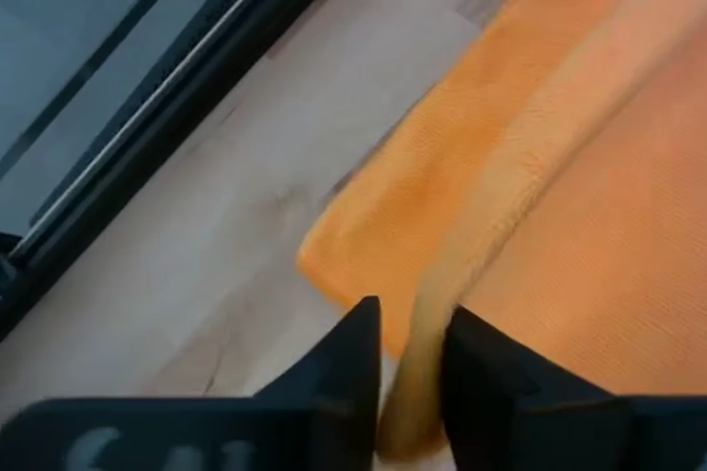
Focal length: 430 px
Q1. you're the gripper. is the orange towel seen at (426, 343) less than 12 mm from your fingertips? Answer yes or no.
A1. no

